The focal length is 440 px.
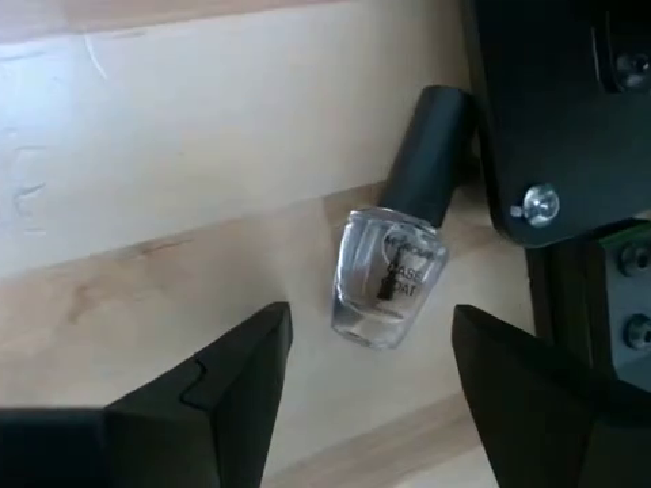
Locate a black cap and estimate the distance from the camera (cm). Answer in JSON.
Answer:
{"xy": [429, 157], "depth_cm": 10.4}

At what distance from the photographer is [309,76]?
0.10 m

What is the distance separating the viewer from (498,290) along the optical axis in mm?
127

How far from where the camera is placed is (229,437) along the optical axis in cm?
6.6

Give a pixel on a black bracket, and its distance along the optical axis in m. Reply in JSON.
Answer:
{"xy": [574, 122], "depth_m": 0.102}

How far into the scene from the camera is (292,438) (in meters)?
0.11

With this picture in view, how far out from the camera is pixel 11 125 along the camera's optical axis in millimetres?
86

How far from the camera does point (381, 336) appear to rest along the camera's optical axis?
0.358ft

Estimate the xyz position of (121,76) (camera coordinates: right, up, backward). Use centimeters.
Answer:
(-4.2, 3.5, -9.1)

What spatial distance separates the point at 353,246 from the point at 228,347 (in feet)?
0.13

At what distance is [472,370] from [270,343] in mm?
43

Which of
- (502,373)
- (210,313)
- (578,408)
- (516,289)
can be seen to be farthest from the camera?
(516,289)

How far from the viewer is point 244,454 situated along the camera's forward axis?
7.3cm

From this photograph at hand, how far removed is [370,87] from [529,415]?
0.08m

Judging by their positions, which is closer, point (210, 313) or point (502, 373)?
point (502, 373)

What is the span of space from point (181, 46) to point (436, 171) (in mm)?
63

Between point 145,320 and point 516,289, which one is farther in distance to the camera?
point 516,289

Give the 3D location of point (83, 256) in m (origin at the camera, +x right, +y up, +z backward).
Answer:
(-0.051, -0.003, -0.093)

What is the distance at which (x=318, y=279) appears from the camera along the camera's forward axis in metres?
0.11
